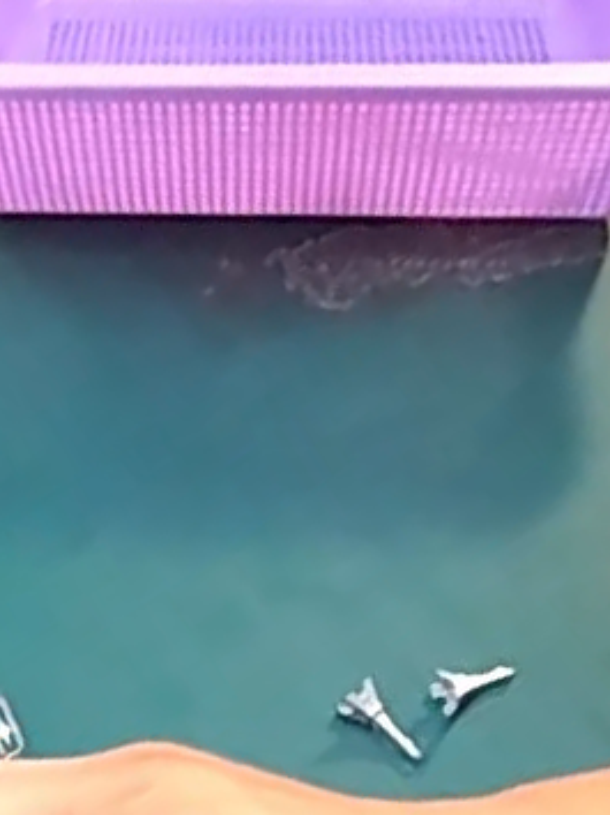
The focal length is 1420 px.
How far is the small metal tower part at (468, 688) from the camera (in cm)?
33.4
